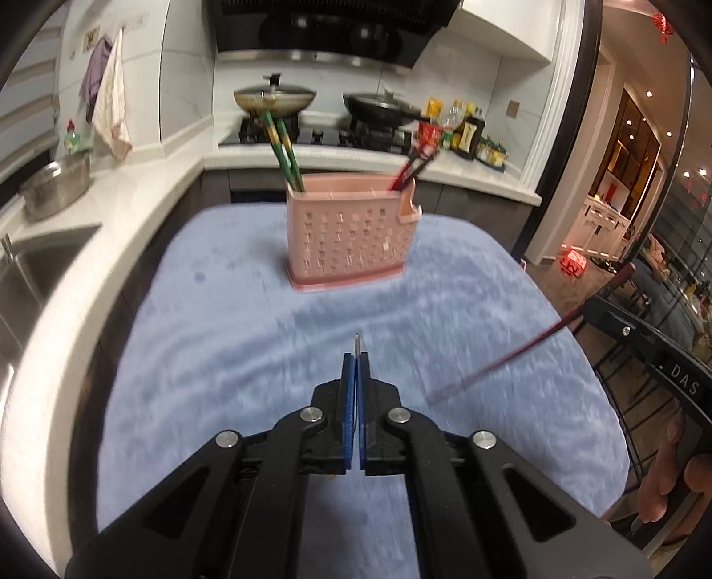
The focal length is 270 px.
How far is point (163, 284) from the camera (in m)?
0.346
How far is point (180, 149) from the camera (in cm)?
69.1
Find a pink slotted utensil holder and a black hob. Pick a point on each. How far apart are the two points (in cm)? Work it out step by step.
Pink slotted utensil holder: pixel (349, 230), depth ≈ 34.1 cm
Black hob: pixel (359, 135), depth ≈ 96.7 cm
Gap across the image ≈ 53.5 cm
Depth gap = 96.7 − 34.1 = 62.6 cm
Total distance = √(gap across the image² + depth gap²) = √(53.5² + 62.6²) = 82.3 cm
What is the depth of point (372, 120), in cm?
91.0
